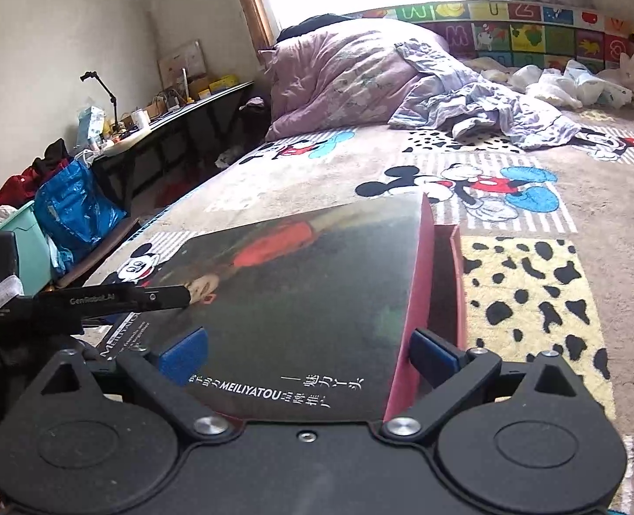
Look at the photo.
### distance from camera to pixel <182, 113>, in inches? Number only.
49.9

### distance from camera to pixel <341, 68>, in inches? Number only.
38.0

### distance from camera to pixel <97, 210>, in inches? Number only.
42.1

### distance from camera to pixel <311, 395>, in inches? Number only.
4.5

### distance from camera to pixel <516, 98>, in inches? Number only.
28.3

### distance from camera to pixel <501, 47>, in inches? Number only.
41.4

